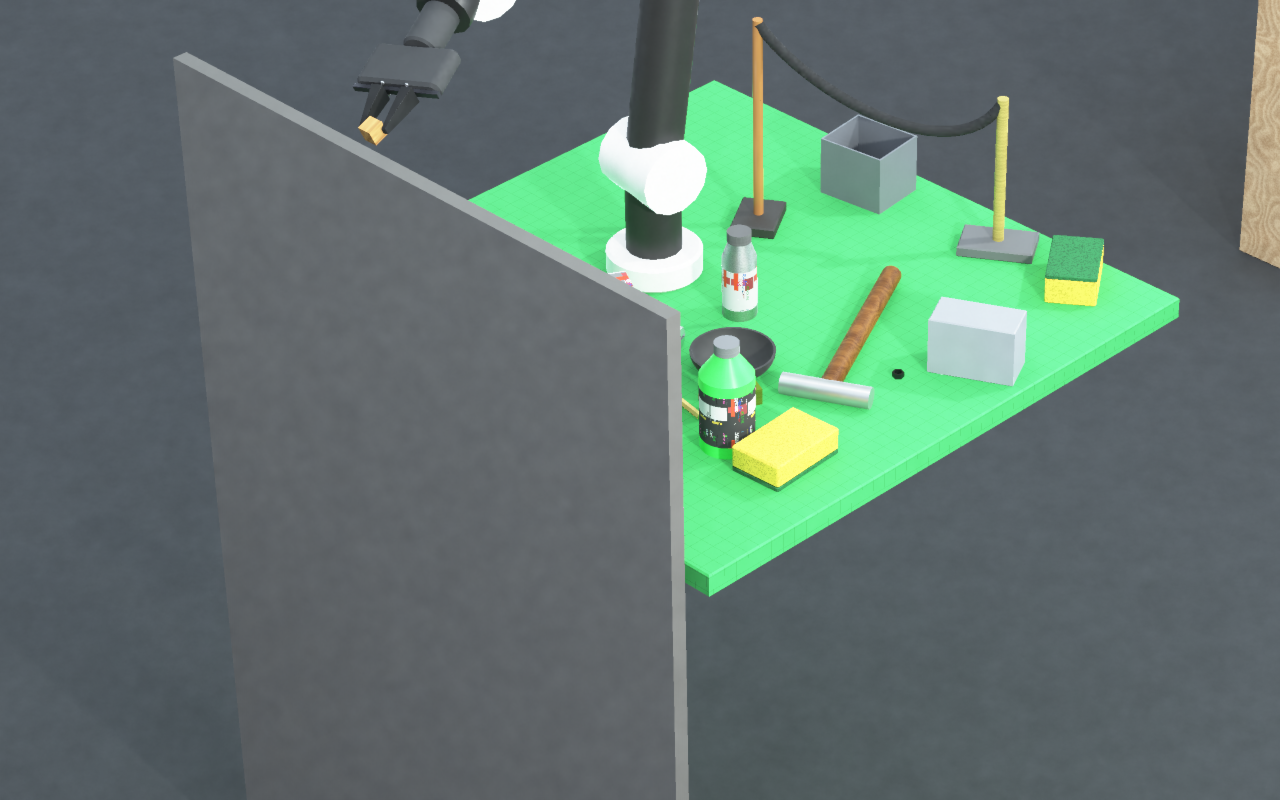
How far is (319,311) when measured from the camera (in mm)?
4415

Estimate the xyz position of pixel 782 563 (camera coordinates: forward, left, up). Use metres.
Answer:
(5.625, -0.211, -0.242)

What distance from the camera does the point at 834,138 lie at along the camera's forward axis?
4843 millimetres

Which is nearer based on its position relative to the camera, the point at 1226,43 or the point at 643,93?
the point at 643,93

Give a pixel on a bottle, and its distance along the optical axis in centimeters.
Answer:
(739, 275), 457.1 centimeters

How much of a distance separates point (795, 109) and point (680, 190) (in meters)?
2.203

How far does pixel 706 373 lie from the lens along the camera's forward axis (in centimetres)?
431.9

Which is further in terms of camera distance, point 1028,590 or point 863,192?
point 1028,590

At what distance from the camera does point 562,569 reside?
4.256m

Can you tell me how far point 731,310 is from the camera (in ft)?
15.097

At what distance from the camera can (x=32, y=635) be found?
5.514 meters

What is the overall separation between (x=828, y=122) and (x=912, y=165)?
1.914m

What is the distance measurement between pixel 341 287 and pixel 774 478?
0.545 meters

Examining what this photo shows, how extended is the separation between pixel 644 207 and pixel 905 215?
1.245ft

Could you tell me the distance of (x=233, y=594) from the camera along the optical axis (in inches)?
190.51

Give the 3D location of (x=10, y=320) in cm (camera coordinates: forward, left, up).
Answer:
(624.2, 103.6, 13.1)

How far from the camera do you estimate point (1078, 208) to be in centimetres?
647.3

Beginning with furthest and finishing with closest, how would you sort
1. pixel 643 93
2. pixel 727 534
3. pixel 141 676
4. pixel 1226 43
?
pixel 1226 43 > pixel 141 676 > pixel 643 93 > pixel 727 534
